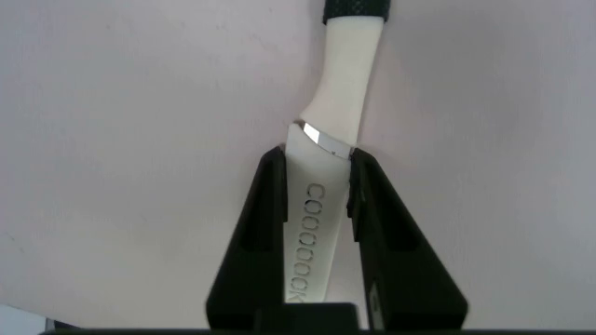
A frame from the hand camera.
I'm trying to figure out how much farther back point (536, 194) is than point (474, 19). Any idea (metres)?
0.024 m
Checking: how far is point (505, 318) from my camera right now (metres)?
0.151 m
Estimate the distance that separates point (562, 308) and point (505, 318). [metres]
0.029 m
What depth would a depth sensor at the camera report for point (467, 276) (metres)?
0.141 m
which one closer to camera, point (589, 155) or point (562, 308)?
point (589, 155)
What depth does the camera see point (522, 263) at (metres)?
0.141 m
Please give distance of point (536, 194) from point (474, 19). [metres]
0.080 m
